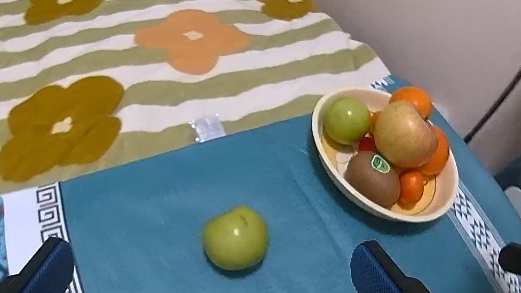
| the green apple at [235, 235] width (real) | 5cm |
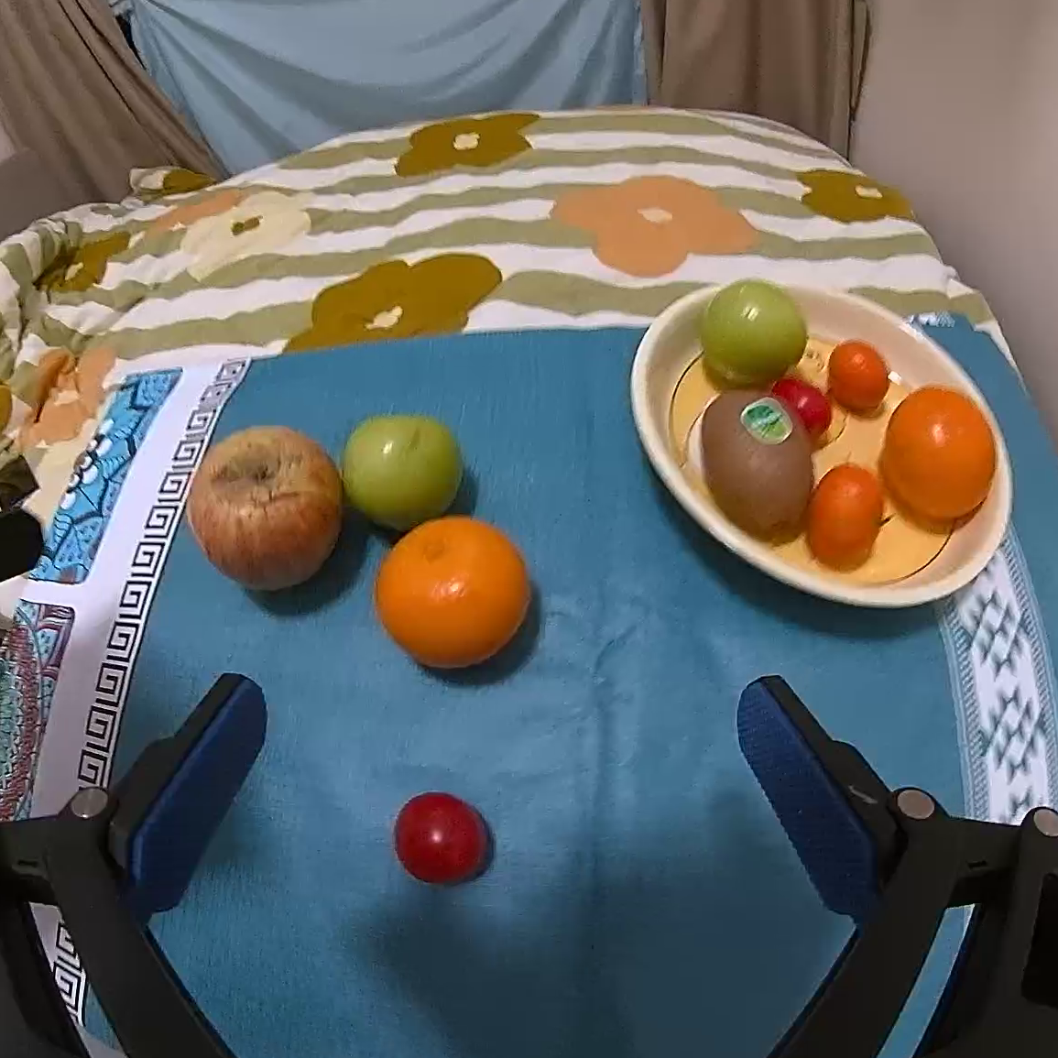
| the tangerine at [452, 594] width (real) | 5cm |
